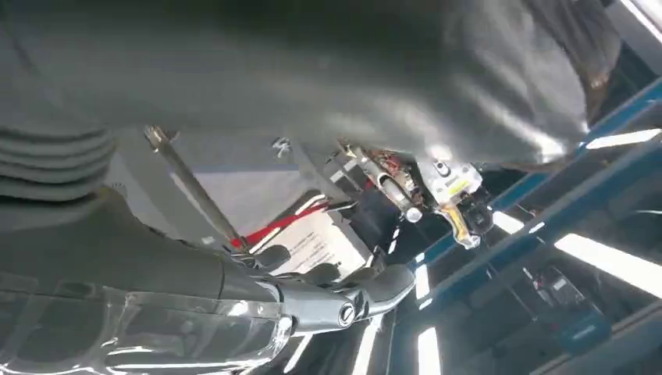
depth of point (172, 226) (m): 1.56
